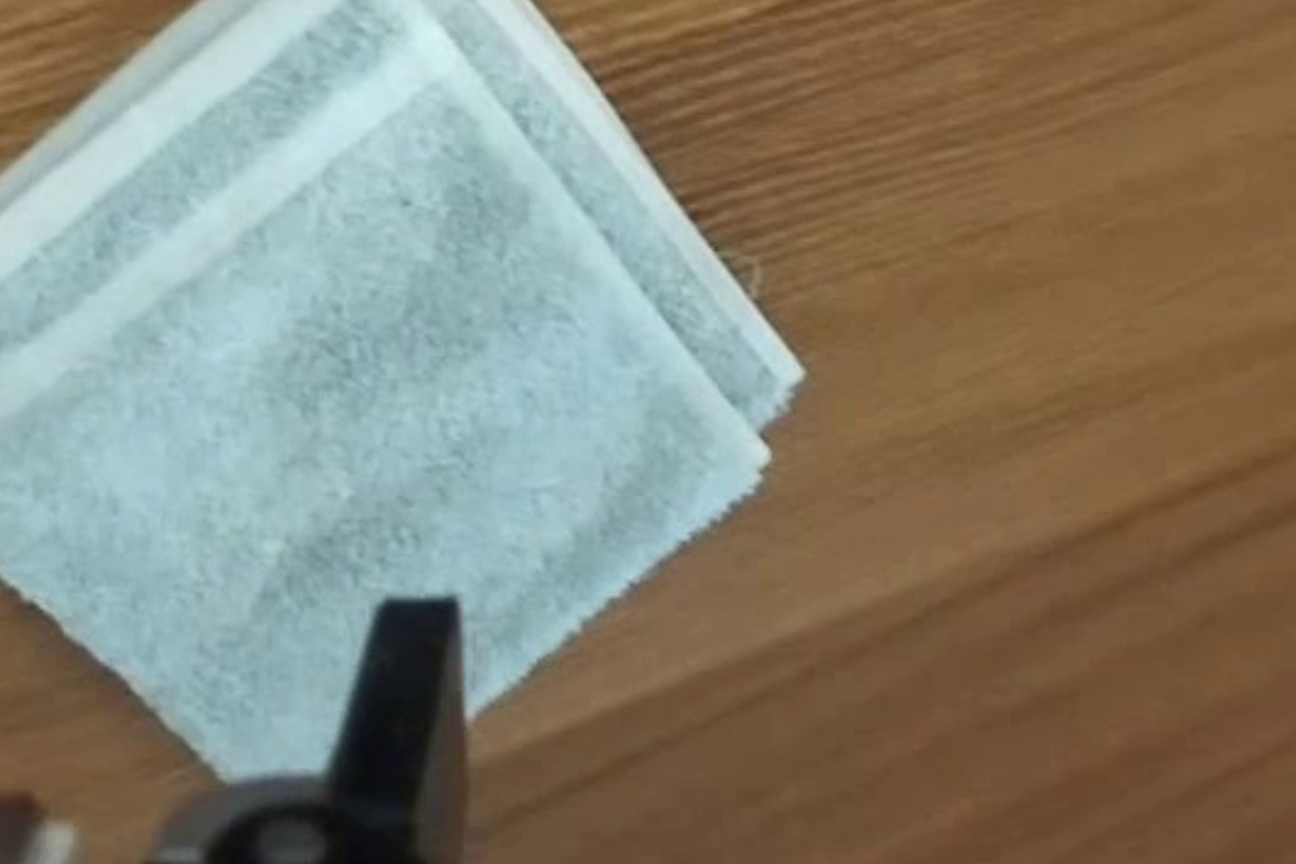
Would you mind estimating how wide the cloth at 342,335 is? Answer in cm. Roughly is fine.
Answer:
18 centimetres
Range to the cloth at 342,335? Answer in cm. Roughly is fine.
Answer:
44 centimetres
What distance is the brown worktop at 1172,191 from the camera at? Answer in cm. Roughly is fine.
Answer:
50 centimetres
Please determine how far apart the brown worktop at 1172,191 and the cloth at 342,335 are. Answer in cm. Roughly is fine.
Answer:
23 centimetres
